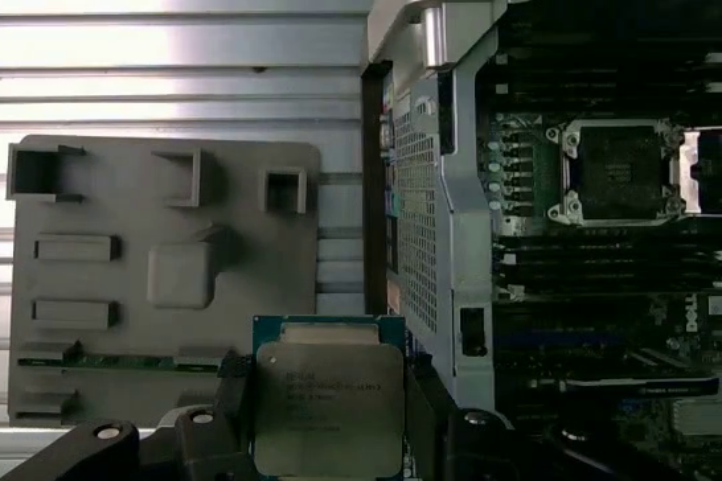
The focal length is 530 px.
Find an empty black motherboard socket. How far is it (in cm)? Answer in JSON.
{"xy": [618, 171], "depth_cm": 36.5}
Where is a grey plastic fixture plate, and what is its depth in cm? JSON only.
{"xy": [168, 286], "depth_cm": 23.9}
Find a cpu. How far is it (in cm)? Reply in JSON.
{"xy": [325, 407], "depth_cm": 14.8}
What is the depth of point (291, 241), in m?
0.380
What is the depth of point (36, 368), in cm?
35.4
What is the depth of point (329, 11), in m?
0.390
